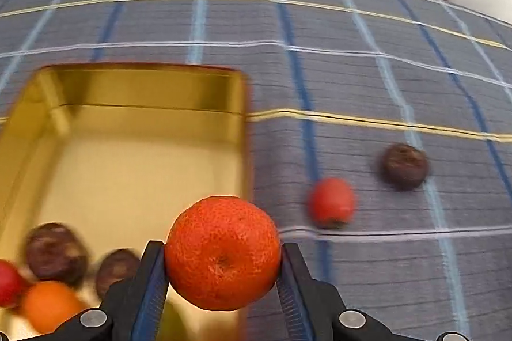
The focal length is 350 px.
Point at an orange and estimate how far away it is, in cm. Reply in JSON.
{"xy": [223, 252], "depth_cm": 10.8}
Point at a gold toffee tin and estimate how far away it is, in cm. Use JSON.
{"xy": [128, 138], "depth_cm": 27.7}
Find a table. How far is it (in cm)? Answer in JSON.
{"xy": [392, 275], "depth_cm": 21.3}
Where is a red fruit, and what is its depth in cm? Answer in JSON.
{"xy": [329, 203], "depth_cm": 21.9}
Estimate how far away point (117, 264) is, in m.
0.191
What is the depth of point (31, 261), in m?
0.189
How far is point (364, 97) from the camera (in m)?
0.320
